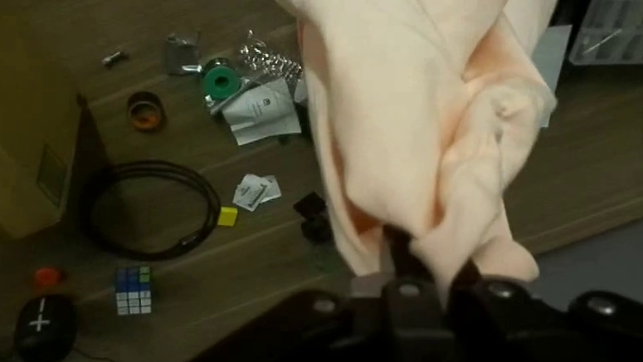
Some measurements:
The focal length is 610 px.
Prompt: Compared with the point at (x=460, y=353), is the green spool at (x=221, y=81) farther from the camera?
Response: Yes

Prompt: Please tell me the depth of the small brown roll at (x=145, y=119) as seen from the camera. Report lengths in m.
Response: 0.874 metres

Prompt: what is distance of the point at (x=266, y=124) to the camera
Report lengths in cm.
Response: 92.1 centimetres

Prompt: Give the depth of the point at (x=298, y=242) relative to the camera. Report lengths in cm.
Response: 110.2 centimetres

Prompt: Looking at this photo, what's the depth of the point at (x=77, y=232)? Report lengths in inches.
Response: 38.5 inches

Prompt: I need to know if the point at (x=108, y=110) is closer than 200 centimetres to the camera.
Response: Yes

